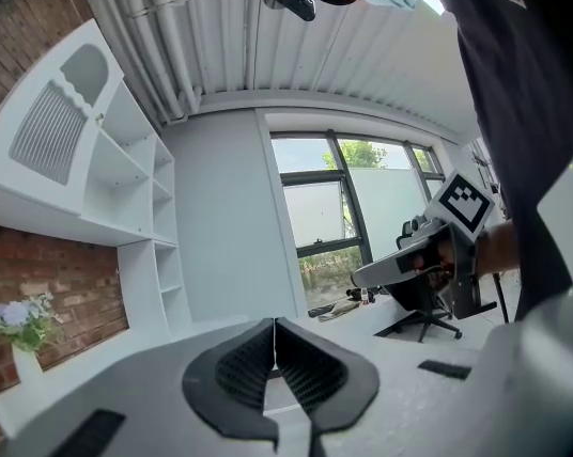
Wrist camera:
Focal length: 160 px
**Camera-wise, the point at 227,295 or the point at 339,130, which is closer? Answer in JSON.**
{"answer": "point at 227,295"}

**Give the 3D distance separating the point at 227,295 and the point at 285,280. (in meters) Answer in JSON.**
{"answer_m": 0.50}

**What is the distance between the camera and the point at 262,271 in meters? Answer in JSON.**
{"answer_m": 1.28}

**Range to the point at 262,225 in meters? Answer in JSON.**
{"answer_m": 1.36}

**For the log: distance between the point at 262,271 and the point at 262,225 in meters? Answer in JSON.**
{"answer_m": 0.39}

